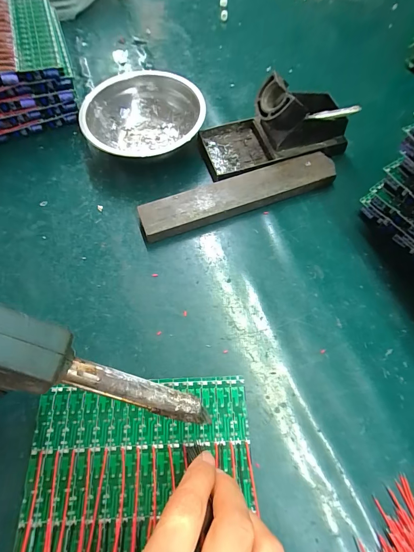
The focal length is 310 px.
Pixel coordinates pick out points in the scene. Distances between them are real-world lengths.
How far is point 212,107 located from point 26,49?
20.5 cm

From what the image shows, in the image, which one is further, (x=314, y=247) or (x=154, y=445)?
(x=314, y=247)

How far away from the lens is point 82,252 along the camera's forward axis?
0.962 feet

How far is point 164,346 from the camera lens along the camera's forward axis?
25.6 centimetres

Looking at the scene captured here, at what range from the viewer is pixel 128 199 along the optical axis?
31.8 cm

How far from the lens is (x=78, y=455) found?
21.0cm

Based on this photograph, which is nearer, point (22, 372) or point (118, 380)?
point (22, 372)

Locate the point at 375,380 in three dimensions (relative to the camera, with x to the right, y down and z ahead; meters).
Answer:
(0.134, 0.083, 0.245)

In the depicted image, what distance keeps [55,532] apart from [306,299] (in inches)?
9.64

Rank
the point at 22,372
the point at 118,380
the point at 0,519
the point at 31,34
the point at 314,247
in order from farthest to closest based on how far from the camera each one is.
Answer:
1. the point at 31,34
2. the point at 314,247
3. the point at 0,519
4. the point at 118,380
5. the point at 22,372

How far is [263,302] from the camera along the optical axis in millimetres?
273

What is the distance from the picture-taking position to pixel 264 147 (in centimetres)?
33.1

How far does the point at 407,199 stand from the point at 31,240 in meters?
0.344

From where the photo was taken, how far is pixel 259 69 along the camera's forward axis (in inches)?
15.43

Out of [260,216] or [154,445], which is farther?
[260,216]

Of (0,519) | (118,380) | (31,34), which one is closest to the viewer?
(118,380)

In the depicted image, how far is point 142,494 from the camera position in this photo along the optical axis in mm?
202

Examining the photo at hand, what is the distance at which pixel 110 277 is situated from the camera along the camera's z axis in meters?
0.282

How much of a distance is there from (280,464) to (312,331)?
0.340 feet

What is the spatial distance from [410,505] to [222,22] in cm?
60.6

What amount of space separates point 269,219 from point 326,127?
0.380 ft

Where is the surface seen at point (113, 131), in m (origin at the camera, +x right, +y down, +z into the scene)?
(-0.107, -0.165, 0.351)

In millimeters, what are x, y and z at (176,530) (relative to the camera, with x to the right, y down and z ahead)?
(-14, 117, 141)
